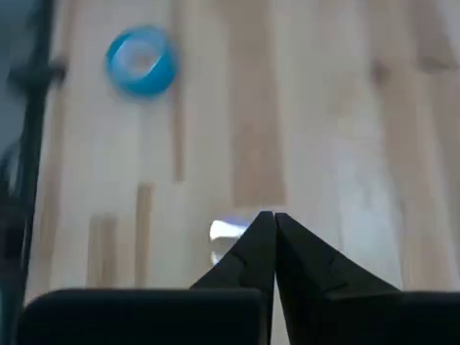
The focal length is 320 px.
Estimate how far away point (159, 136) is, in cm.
29.9
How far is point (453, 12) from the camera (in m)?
0.302
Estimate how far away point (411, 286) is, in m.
0.251
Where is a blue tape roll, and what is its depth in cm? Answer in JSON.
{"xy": [141, 58], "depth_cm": 29.4}
